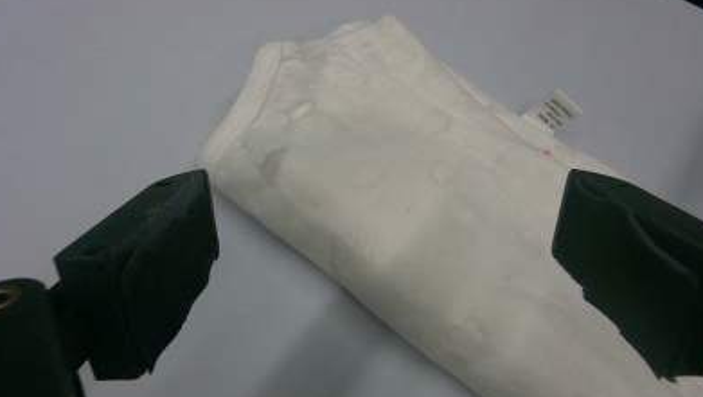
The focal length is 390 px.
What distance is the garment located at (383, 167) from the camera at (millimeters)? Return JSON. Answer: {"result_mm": 156}
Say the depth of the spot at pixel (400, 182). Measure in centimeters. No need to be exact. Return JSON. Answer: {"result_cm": 15}
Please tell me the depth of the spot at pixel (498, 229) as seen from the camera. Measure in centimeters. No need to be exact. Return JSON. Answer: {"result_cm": 15}
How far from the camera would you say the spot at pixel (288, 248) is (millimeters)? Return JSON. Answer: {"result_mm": 163}
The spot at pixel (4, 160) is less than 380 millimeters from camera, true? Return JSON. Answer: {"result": true}
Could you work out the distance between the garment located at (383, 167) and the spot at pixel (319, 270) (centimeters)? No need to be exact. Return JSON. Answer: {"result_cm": 5}
